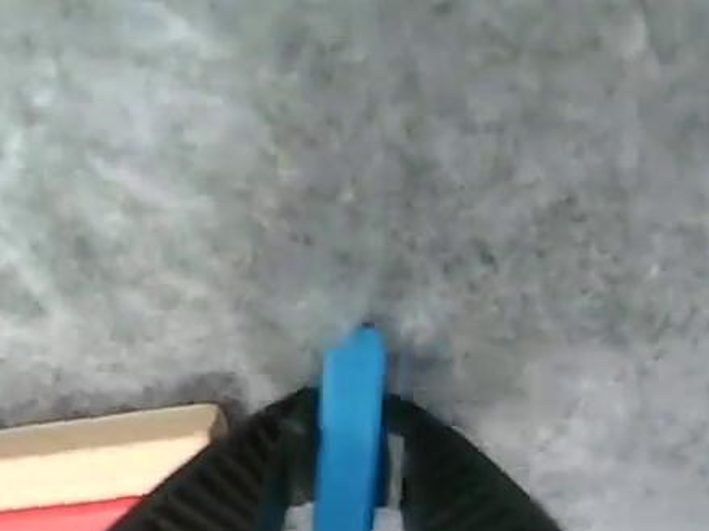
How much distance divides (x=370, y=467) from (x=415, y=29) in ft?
0.203

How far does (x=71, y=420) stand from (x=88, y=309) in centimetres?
2.2

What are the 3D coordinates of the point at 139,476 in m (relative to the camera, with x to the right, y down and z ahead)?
(-0.034, 0.033, 0.115)

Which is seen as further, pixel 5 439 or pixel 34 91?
pixel 5 439

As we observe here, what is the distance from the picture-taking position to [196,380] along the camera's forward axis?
0.118 metres

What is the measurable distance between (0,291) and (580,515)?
102mm

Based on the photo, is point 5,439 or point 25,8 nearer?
point 25,8

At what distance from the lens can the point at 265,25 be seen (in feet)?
0.309

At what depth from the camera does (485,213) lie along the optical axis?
0.339 feet

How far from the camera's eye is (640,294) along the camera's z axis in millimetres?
107

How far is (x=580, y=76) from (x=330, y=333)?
5.1 centimetres

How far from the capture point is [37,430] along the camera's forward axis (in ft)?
0.398

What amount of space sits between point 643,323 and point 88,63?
86 mm

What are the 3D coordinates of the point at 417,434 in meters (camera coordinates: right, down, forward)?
(0.010, 0.026, 0.111)

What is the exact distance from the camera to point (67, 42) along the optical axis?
0.317 feet

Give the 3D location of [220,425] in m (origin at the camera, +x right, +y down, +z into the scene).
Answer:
(-0.021, 0.026, 0.117)

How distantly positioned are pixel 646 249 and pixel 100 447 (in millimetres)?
87

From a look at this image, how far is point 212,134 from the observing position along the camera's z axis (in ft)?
0.330

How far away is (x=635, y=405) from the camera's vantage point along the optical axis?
115 mm

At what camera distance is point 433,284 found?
0.356 ft
